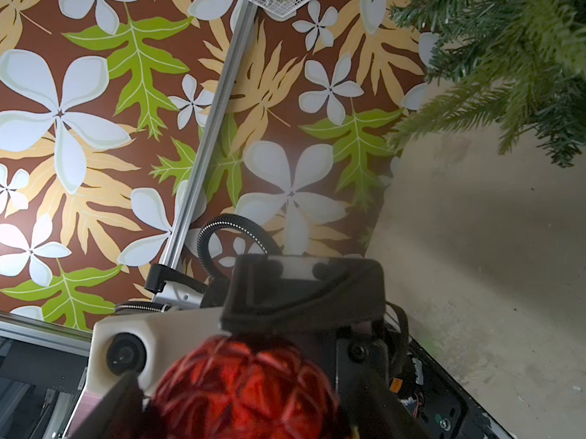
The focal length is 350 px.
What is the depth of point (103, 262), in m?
0.742
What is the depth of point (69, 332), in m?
0.743
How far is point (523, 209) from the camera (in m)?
0.454
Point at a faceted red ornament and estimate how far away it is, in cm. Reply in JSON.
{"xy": [246, 431], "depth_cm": 7.1}
